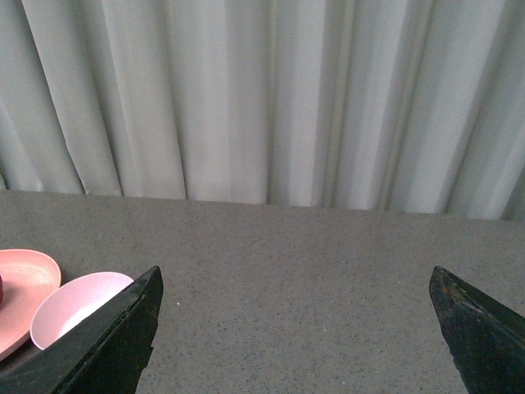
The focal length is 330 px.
How far forward, along the gripper's axis, is the plate @ 86,293 from the tips of the jaws? No need to be exact. Answer in a sentence.
Answer:
Counting only the direction the gripper points, the plate @ 86,293 is ahead of the jaw tips by 24 centimeters.
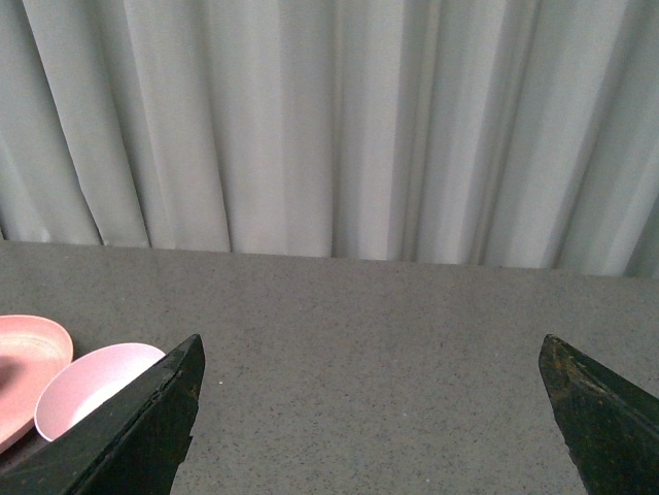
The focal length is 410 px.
How far forward, along the gripper's axis, is the bowl @ 95,376 from the tips of the jaws? No need to be exact. Answer in a sentence.
Answer:
Counting only the direction the gripper points, the bowl @ 95,376 is ahead of the jaw tips by 23 centimeters.
